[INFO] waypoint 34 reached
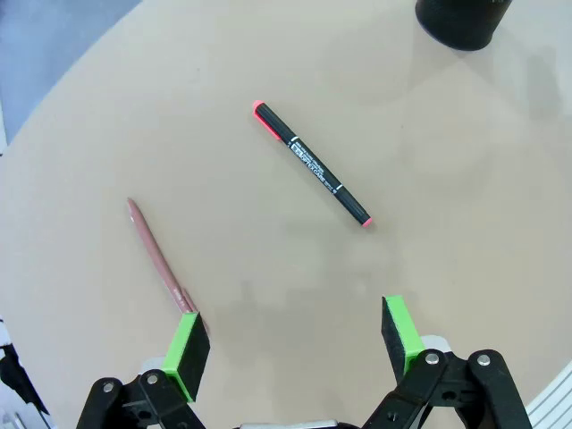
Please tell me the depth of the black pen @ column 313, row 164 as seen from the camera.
The black pen @ column 313, row 164 sits about 24.8 centimetres away.
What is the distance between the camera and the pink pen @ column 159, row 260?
26.8 centimetres from the camera.
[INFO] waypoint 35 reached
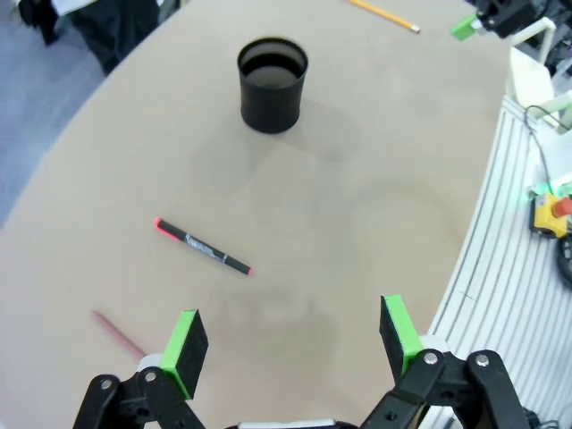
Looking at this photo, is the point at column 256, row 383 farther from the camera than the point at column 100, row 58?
no
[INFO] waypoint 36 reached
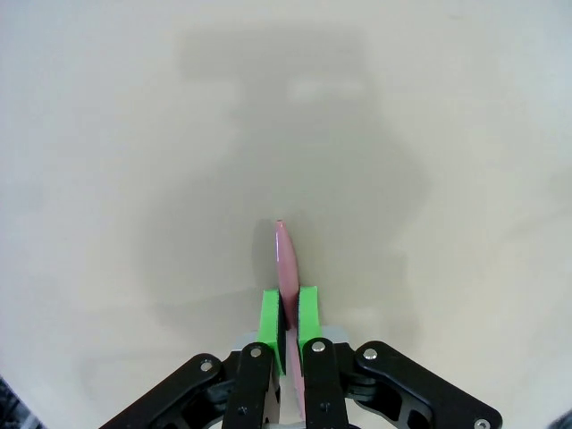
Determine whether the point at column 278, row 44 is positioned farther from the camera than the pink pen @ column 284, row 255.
no
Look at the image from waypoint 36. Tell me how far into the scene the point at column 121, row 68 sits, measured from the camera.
Roughly 12.5 centimetres.
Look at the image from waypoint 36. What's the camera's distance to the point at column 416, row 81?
Around 12.8 centimetres.
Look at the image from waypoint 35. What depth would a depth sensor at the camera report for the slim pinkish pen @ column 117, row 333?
Estimated at 34.7 centimetres.
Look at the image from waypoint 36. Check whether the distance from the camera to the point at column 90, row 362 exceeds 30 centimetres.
no
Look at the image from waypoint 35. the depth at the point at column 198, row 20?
The point at column 198, row 20 sits about 48.1 centimetres away.
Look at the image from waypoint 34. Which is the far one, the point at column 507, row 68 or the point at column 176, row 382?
The point at column 507, row 68 is further.
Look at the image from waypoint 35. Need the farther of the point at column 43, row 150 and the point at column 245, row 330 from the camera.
That's the point at column 43, row 150.
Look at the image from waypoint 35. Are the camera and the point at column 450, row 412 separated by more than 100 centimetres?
no
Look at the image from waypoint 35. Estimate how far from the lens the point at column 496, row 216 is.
About 56.9 centimetres.
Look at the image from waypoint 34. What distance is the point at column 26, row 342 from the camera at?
Looks like 29.6 centimetres.
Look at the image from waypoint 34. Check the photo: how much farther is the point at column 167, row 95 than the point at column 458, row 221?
5.5 centimetres more distance.
